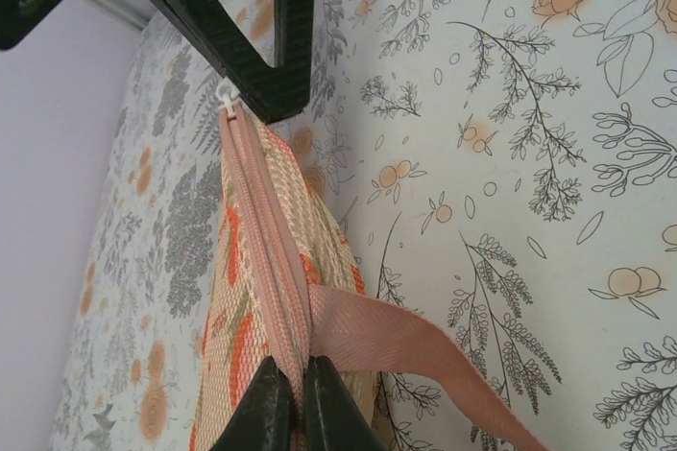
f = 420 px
Query: Going straight, would the gripper come within 30 mm of the pink strap at (x=325, y=320)? Yes or no?
Result: Yes
Query: Is it true that the bag at (x=291, y=312) is more than 30 mm off the gripper's pointing axis? Yes or no?
Result: No
